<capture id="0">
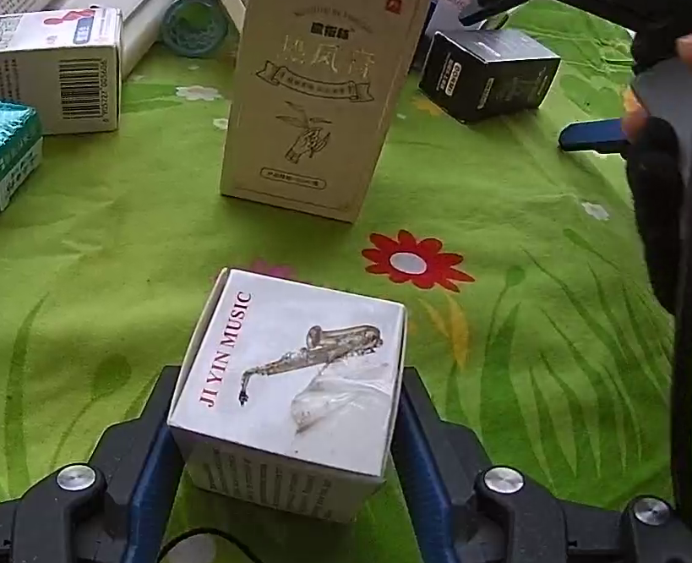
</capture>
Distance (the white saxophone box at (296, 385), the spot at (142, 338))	7 centimeters
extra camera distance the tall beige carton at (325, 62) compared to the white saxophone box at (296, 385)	6 centimeters
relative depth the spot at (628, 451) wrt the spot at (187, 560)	6 centimeters
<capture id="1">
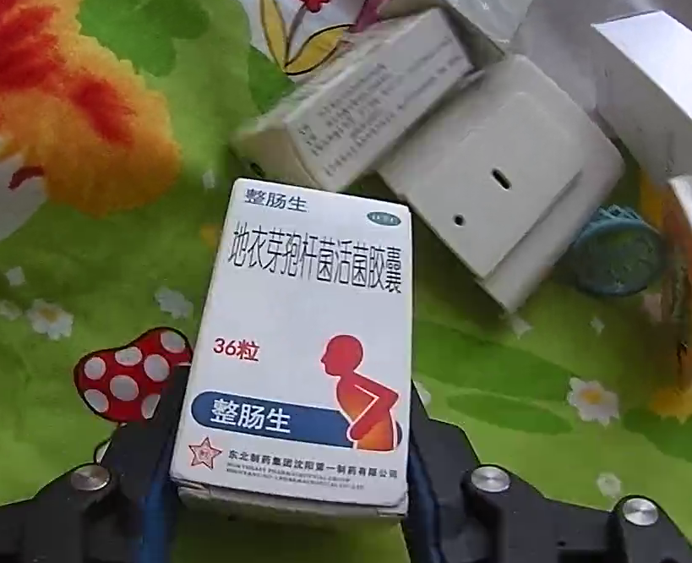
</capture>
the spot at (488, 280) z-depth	15 centimeters
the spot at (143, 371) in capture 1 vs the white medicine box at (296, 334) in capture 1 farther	The spot at (143, 371) in capture 1
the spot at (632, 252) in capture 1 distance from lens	15 centimeters
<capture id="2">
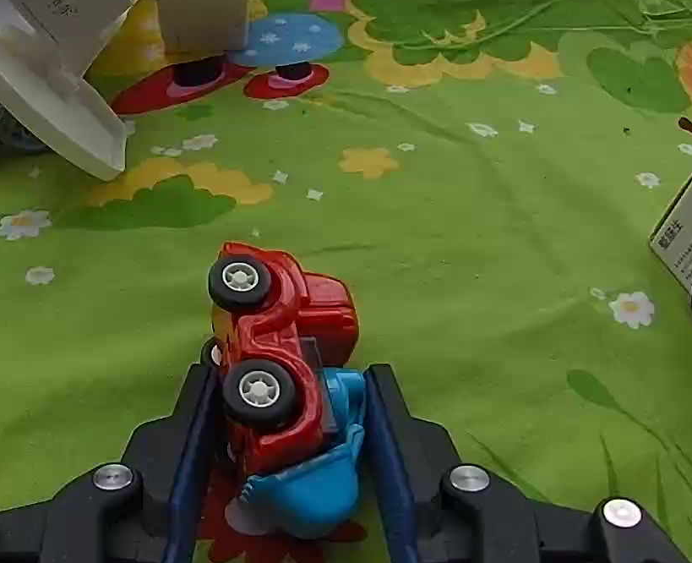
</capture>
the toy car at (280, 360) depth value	10 centimeters
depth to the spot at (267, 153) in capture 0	17 centimeters
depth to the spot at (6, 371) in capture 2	12 centimeters
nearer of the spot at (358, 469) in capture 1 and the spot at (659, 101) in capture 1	The spot at (358, 469) in capture 1
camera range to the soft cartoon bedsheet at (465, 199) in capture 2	18 centimeters
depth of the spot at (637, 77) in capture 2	24 centimeters
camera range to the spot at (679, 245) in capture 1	12 centimeters
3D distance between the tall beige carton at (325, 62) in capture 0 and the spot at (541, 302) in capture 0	12 centimeters
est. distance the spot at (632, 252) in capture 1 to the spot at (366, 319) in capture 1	11 centimeters
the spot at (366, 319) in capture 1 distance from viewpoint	10 centimeters
